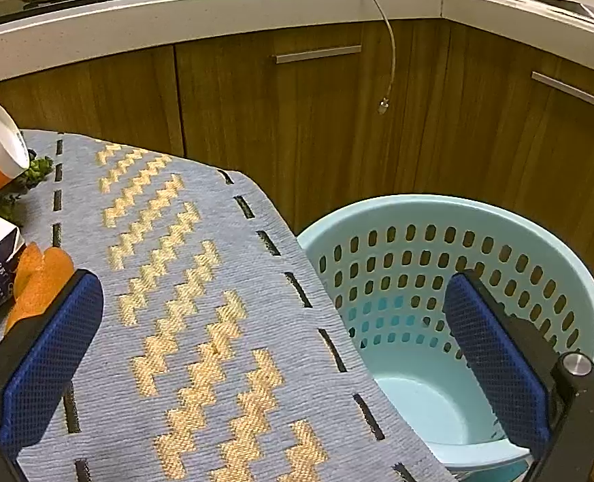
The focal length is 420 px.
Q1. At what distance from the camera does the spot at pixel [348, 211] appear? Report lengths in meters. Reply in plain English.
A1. The spot at pixel [348, 211] has a depth from the camera of 0.383 m.

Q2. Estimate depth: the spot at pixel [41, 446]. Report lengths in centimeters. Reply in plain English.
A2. From the viewpoint of this photo, the spot at pixel [41, 446] is 13.7 cm away.

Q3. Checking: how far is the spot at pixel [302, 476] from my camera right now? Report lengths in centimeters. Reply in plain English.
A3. Seen from the camera, the spot at pixel [302, 476] lies at a depth of 14.5 cm.

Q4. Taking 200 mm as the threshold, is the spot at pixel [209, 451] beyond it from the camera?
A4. No.

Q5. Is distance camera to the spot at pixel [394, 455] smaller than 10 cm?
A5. No.

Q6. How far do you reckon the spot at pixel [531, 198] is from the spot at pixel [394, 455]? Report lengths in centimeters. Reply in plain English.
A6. In the real scene, the spot at pixel [531, 198] and the spot at pixel [394, 455] are separated by 56.5 cm, point to point.

